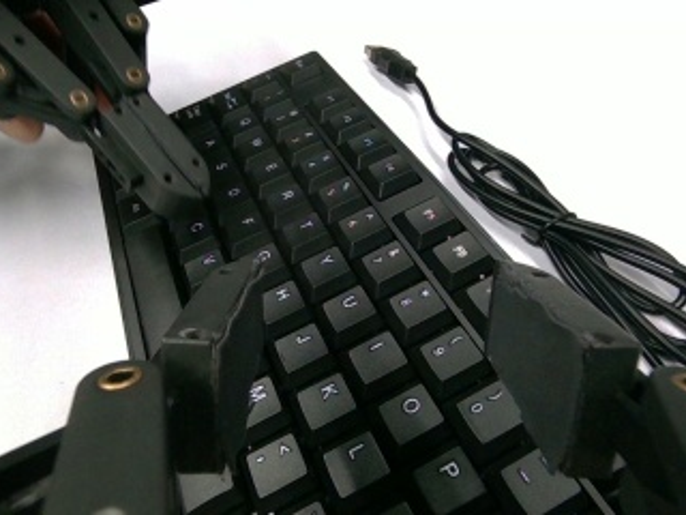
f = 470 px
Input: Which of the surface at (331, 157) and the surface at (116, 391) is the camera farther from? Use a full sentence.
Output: Looking at the surface at (331, 157) and the surface at (116, 391), the one further back is the surface at (331, 157).
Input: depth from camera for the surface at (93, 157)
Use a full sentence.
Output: From the lens, the surface at (93, 157) is about 23.2 cm away.
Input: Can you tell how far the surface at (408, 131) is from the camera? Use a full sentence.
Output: The surface at (408, 131) sits 23.0 cm from the camera.
